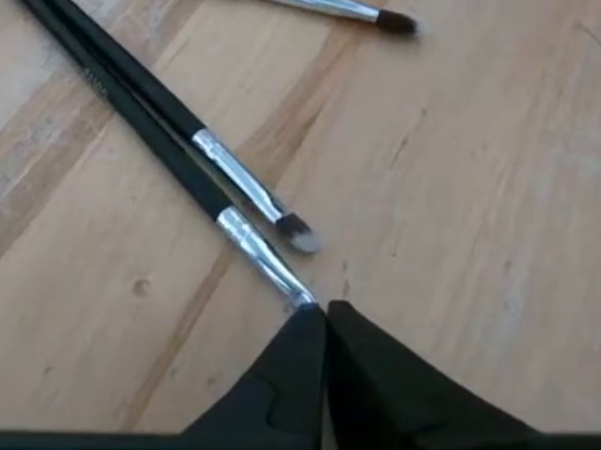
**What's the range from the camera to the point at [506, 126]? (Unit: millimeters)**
Roughly 125 millimeters.

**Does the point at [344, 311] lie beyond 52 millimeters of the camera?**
Yes.

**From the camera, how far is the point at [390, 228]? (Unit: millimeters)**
Estimated at 115 millimeters.

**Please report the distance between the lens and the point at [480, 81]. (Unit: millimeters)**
Its depth is about 130 millimeters.

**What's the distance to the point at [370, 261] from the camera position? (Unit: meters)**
Around 0.112 meters.

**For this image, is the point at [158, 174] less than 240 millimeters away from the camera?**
Yes.

